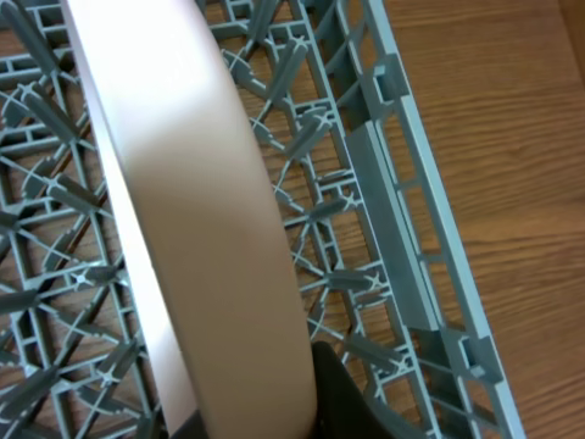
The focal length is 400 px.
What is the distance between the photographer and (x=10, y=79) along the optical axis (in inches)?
10.58

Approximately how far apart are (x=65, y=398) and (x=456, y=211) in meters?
0.343

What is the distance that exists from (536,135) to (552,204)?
6.9 cm

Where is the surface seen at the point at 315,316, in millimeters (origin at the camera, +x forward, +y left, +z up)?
(298, -17, -73)

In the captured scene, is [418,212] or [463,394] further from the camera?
[418,212]

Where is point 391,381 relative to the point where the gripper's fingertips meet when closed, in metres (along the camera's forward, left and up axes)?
(0.222, -0.082, -0.094)

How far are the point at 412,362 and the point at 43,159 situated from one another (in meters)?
0.309

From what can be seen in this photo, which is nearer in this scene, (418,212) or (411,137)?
(411,137)

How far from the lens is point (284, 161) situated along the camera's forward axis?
0.319 metres

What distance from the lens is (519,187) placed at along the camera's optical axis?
1.259ft

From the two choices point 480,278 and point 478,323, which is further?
point 480,278

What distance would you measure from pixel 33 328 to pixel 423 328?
0.268 metres

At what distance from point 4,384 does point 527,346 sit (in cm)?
41.8

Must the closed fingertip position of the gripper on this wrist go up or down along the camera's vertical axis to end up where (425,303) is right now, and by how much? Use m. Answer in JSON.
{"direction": "down", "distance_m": 0.024}

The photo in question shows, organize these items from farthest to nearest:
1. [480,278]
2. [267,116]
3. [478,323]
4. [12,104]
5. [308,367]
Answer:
[480,278], [267,116], [12,104], [478,323], [308,367]

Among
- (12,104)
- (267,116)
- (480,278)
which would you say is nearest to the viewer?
(12,104)

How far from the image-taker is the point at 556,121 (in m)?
0.404

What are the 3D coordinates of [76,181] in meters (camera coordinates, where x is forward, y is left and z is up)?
(0.278, 0.155, 0.028)

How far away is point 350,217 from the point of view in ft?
1.087

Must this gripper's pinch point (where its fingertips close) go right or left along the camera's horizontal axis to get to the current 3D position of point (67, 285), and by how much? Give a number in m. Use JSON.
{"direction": "left", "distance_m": 0.150}

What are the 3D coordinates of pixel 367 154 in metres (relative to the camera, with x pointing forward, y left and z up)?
(0.293, -0.055, 0.048)

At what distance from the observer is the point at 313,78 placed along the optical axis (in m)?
0.336

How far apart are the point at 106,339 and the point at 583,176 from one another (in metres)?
0.460

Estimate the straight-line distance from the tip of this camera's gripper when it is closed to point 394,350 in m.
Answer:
0.215

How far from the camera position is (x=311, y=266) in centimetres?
30.4

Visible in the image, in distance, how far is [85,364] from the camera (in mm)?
261

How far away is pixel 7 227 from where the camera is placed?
9.84 inches
